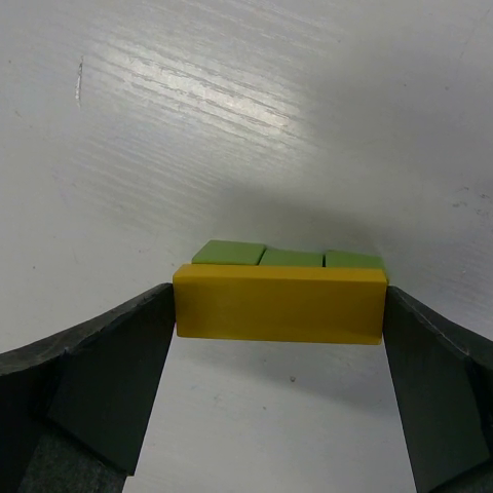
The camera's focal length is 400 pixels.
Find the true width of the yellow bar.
27 millimeters
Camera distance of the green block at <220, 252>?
163 millimeters
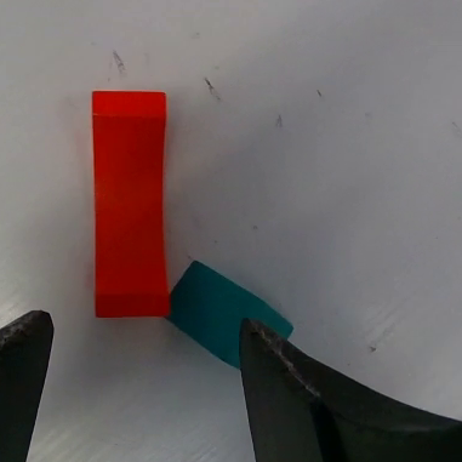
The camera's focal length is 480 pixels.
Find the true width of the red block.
24 millimeters
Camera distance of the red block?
163 millimeters
